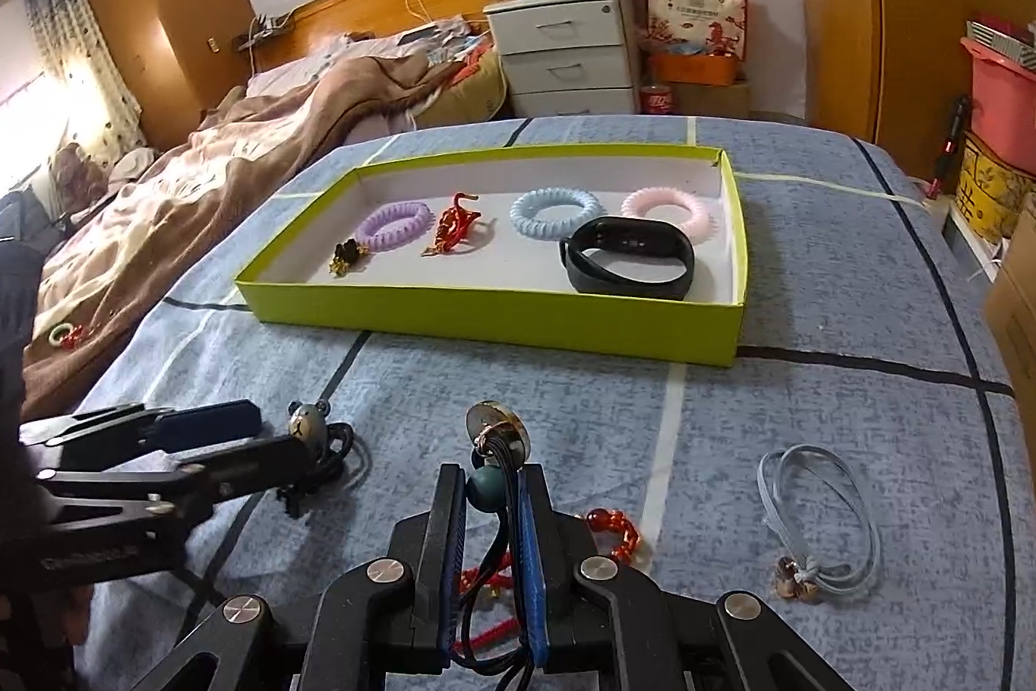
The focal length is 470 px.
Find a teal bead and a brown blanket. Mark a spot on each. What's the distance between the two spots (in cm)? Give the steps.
Teal bead: at (487, 484), depth ≈ 10.8 cm
Brown blanket: at (124, 261), depth ≈ 63.6 cm
Gap across the image ≈ 67.8 cm
Depth gap = 63.6 - 10.8 = 52.8 cm
Distance = √(gap across the image² + depth gap²) = √(67.8² + 52.8²) = 85.9 cm
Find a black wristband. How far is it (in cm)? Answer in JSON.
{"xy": [639, 237], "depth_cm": 21.8}
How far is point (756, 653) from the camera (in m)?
0.049
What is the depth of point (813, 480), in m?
0.129
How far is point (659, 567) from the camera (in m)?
0.128
